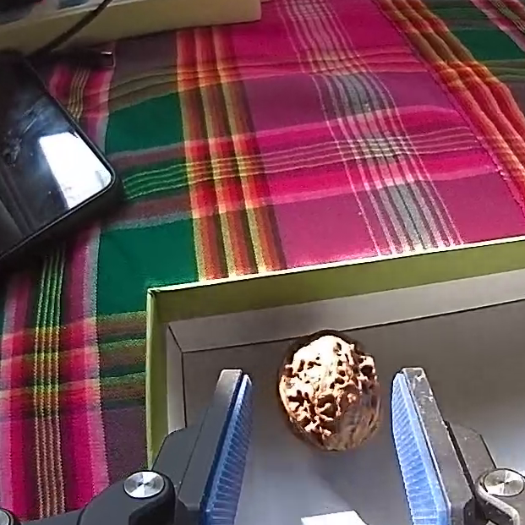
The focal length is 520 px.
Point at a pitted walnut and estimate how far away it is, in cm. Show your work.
Position in the image: (332, 392)
Endpoints: (316, 334), (341, 450)
Span in the image = √((341 − 316)² + (450 − 334)²) = 119 px
Real span ≈ 3.0 cm
Depth = focal length × real span ÷ span in the image = 520 × 3.0 ÷ 119 = 13.1 cm
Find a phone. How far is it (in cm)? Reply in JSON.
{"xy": [9, 160], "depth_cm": 19.8}
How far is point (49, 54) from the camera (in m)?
0.26
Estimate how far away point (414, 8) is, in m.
0.30
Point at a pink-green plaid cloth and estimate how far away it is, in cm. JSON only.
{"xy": [364, 117], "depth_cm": 22.6}
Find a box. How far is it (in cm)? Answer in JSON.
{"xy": [407, 270], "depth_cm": 14.4}
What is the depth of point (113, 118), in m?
0.23
